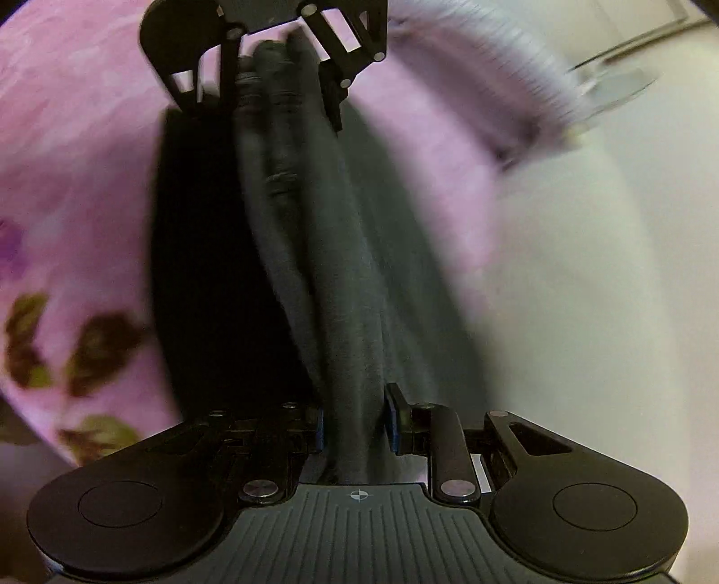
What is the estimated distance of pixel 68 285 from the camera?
18.5cm

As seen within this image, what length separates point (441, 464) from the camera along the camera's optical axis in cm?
6.6

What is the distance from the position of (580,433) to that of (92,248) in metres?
0.466

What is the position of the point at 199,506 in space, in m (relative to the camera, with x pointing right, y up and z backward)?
(-0.027, -0.035, -0.049)

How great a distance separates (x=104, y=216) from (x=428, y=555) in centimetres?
30.3

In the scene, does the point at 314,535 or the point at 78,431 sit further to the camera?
the point at 78,431

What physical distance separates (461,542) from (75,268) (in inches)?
11.17

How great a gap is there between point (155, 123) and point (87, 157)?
0.081 m

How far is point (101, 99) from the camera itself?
0.216 m

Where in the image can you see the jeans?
(323, 268)

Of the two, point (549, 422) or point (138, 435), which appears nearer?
point (138, 435)

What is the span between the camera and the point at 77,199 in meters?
0.198

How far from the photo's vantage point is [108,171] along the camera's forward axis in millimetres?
221

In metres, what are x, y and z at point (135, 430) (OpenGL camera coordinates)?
(-0.154, -0.083, -0.194)

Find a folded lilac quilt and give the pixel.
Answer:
[484, 90]

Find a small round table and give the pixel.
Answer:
(620, 85)

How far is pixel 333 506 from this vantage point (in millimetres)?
53

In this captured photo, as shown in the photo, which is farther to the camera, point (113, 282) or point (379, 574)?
point (113, 282)

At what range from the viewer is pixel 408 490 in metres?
0.058

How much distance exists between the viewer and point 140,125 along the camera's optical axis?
0.245 meters
